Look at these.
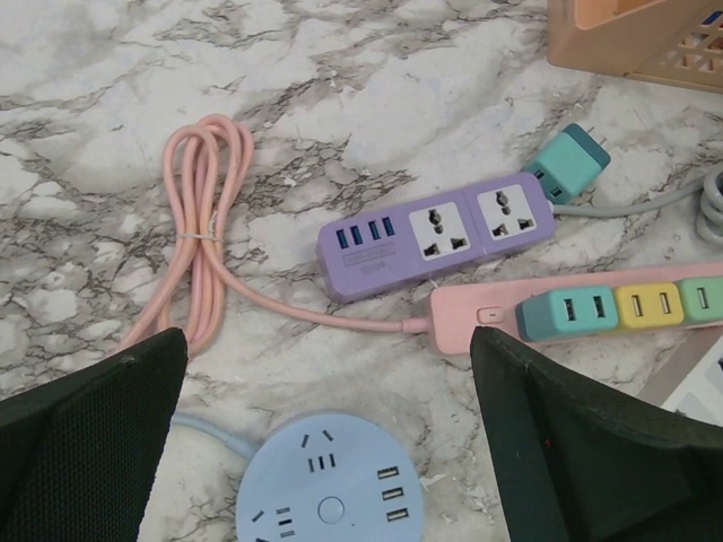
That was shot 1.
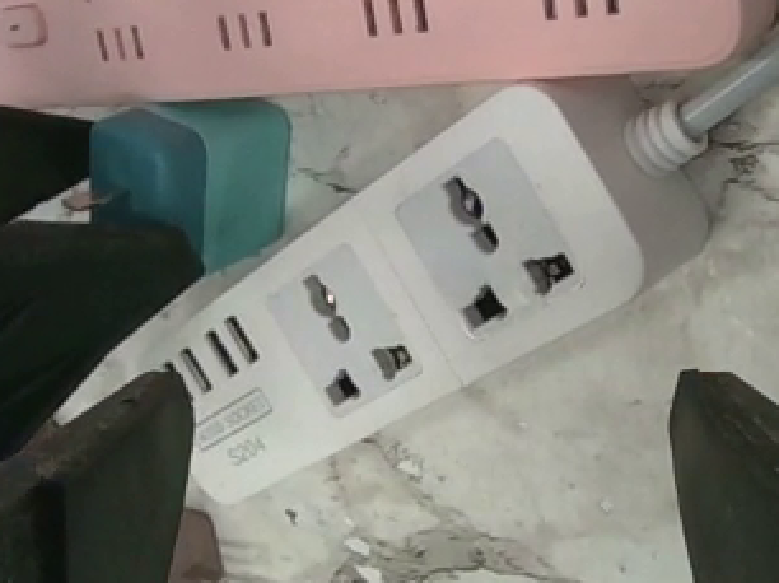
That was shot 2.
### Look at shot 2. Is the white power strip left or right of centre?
right

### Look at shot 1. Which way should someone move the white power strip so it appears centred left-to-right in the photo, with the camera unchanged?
left

